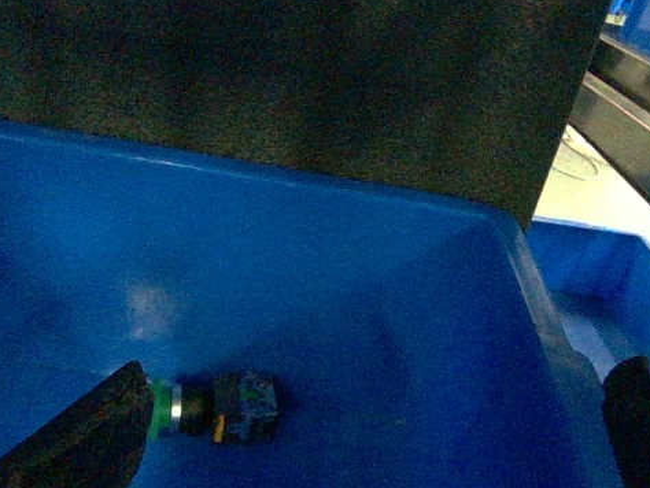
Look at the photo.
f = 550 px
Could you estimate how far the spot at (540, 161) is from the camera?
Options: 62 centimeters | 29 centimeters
29 centimeters
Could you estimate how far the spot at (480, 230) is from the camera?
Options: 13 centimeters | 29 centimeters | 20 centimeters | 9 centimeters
29 centimeters
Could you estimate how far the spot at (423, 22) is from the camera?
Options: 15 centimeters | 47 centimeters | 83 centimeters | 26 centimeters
26 centimeters
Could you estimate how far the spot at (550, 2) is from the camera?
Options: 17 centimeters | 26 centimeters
26 centimeters
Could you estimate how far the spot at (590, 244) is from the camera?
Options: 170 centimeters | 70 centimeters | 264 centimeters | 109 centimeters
109 centimeters
